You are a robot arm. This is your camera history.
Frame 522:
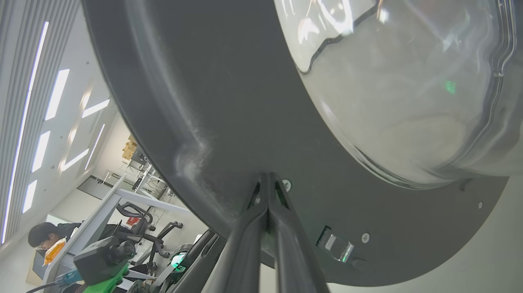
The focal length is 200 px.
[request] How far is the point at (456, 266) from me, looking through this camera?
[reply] Roughly 430 mm.
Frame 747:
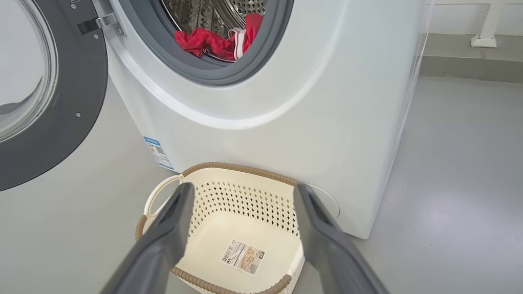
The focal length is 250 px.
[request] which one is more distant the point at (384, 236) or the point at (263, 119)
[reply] The point at (384, 236), it's more distant.
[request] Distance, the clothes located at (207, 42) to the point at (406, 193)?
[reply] My estimate is 554 mm.
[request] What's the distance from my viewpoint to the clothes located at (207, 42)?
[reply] Around 512 mm.
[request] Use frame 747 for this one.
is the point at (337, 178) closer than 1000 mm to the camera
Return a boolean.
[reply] True
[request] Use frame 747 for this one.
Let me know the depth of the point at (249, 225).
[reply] 578 mm, roughly.
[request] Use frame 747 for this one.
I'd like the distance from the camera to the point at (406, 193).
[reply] 608 mm, roughly.
